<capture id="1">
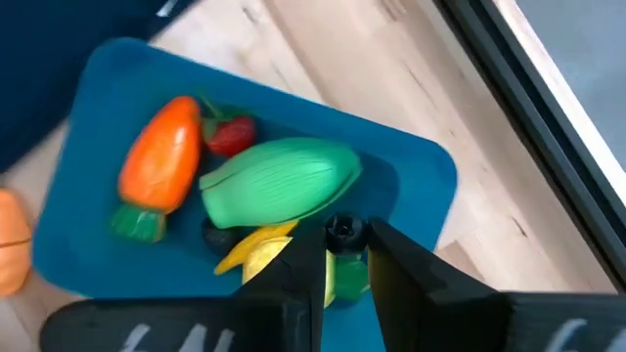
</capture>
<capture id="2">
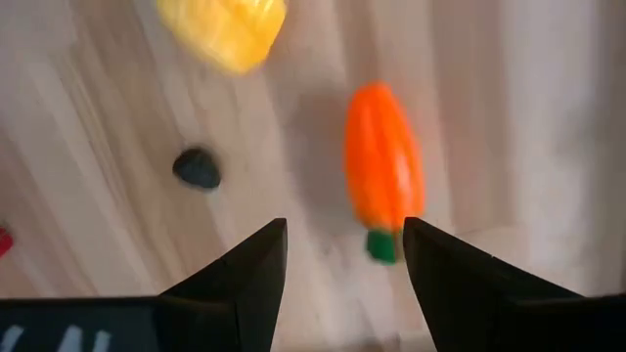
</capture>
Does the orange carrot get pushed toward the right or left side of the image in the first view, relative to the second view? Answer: left
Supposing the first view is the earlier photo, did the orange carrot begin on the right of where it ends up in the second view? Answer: no
